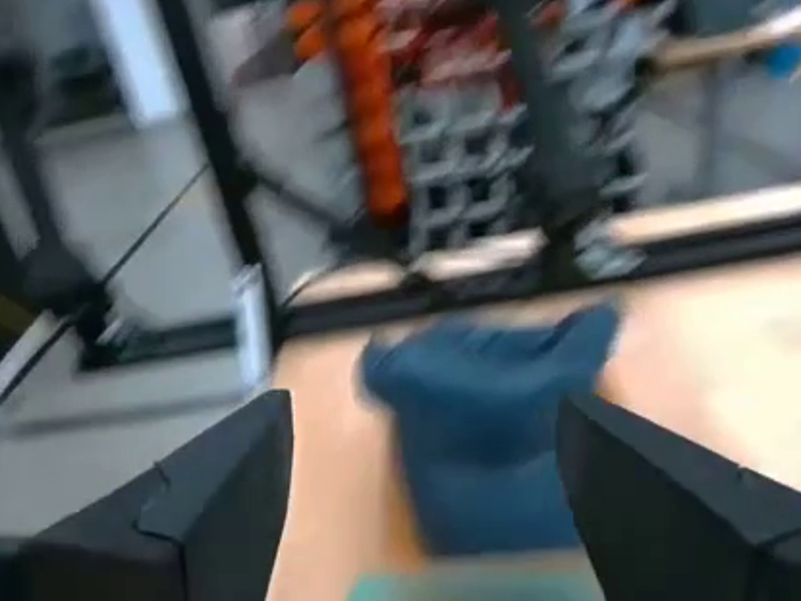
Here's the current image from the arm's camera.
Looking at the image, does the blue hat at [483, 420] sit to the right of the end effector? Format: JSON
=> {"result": true}
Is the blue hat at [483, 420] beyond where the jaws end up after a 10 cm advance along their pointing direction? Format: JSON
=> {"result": true}
